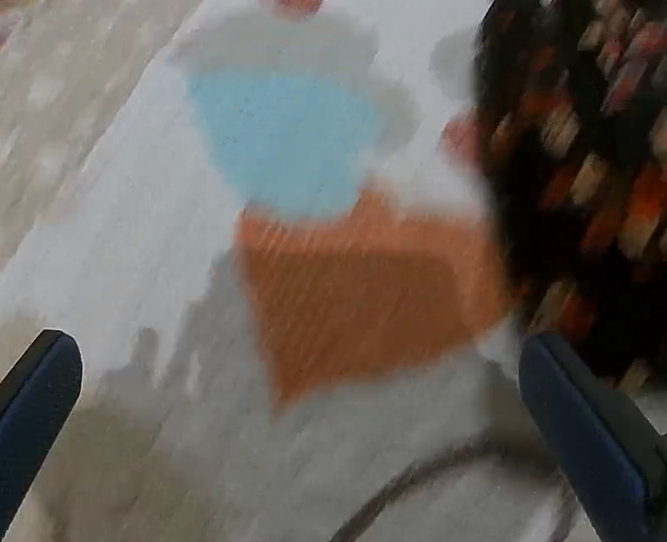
Judging by eye, the heart-patterned quilted bedspread at (104, 159) is 19.8 centimeters from the camera.
As the crow flies, the heart-patterned quilted bedspread at (104, 159) to the spot at pixel (567, 311) is 19.4 centimeters.
The depth of the spot at pixel (192, 419) is 15.9 centimeters.
The spot at pixel (561, 392) is at a depth of 9.8 centimeters.
The actual distance between the spot at pixel (561, 392) and the spot at pixel (387, 215) is close to 13.3 centimeters.
